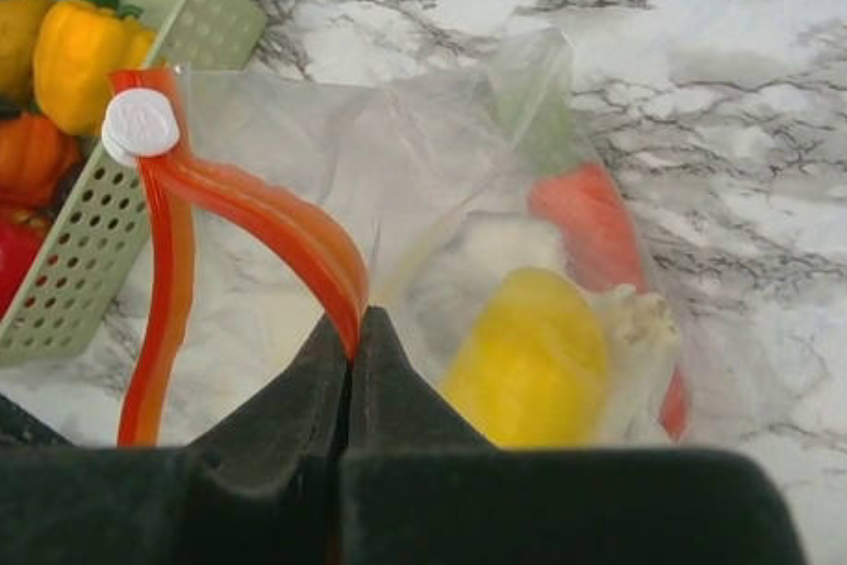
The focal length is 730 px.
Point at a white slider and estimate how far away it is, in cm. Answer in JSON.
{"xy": [138, 126], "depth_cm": 14.7}
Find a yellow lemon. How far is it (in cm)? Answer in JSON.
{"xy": [530, 352], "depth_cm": 26.0}
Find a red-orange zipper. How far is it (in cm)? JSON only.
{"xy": [256, 215], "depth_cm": 13.0}
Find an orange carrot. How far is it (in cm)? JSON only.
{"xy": [592, 221], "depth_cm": 34.3}
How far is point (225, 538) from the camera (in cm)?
4.2
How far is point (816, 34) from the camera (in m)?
0.35
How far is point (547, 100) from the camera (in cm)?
38.8
